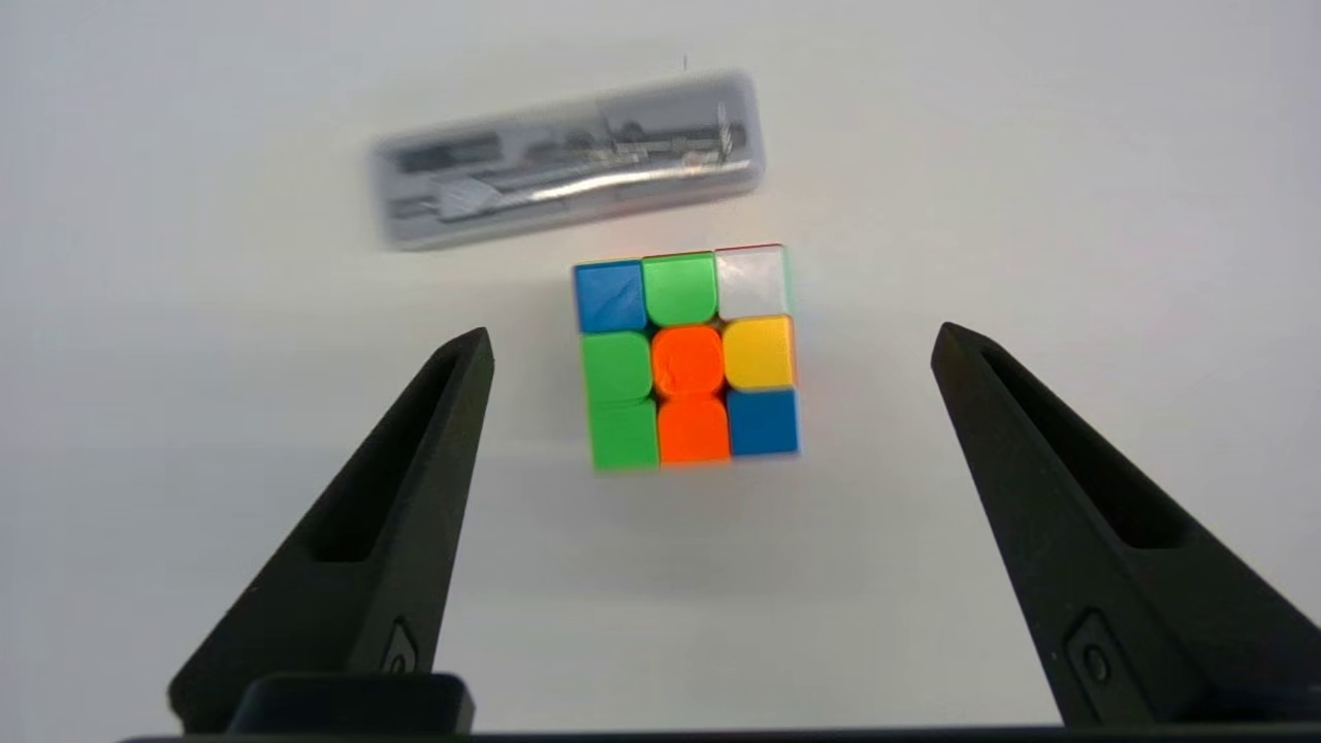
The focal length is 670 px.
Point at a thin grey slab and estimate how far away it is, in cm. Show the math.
Position in the image: (570, 162)
Edges: (557, 104), (578, 223)
Span in pixels = sqrt((578 - 557)^2 + (223 - 104)^2) = 121 px
Physical span ≈ 3.8 cm
Depth = focal length * physical span / span in pixels = 670 * 3.8 / 121 = 21.0 cm
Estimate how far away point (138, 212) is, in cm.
23.6
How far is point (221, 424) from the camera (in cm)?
24.2
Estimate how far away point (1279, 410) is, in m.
0.228
